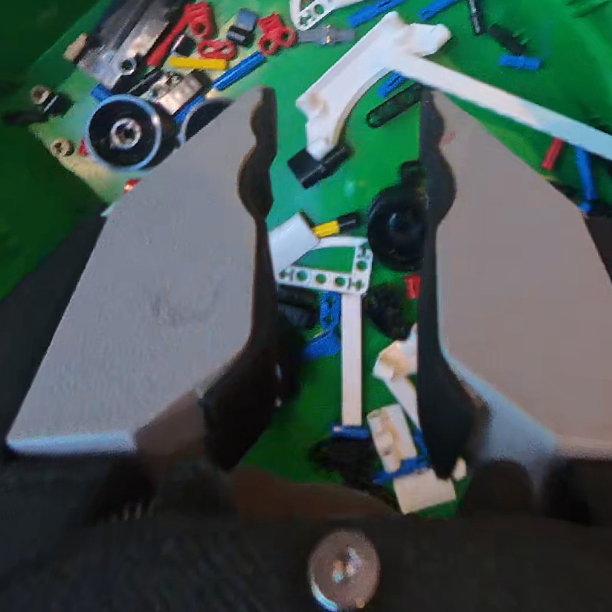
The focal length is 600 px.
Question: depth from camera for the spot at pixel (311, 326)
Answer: ~10.3 inches.

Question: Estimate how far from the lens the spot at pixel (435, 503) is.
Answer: ~10.9 inches.

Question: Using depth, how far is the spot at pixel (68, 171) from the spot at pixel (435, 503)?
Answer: ~8.2 inches.

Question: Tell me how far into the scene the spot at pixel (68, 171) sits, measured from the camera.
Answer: ~10.0 inches.

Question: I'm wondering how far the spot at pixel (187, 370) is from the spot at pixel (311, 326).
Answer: ~7.4 inches.

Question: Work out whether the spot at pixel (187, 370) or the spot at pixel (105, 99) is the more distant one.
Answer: The spot at pixel (105, 99).

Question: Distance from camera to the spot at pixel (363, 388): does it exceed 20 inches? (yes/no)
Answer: No.

